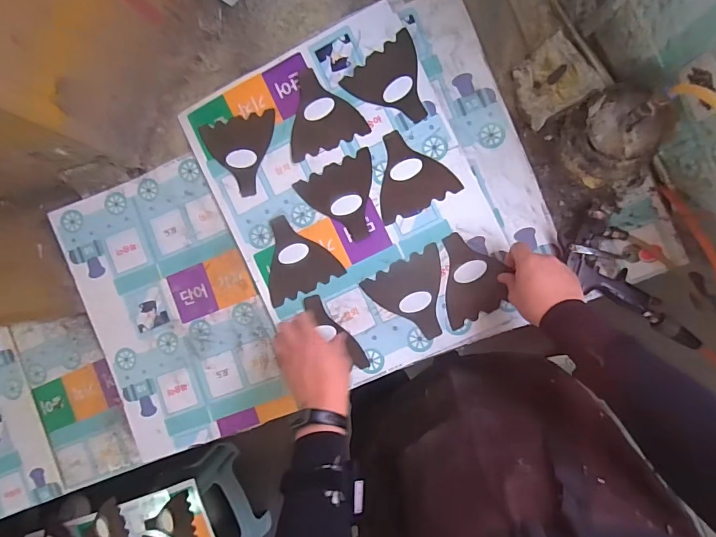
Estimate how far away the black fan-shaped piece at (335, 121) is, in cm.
63.1
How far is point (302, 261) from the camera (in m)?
0.641
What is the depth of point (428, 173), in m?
0.617
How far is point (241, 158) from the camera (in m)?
0.646
